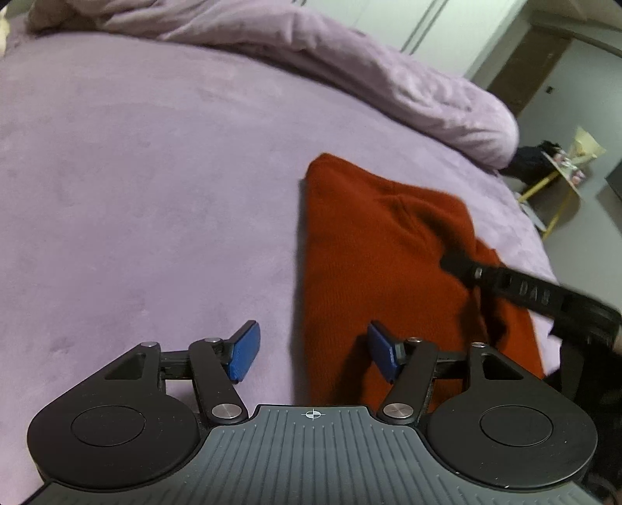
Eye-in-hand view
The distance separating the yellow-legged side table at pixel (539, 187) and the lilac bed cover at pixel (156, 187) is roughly 228.3 cm.
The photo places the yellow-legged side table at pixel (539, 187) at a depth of 159.1 cm.
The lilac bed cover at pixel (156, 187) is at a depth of 22.9 cm.
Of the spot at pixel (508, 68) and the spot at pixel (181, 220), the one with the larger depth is the spot at pixel (508, 68).
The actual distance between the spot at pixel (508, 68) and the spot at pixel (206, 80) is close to 392.9 cm.
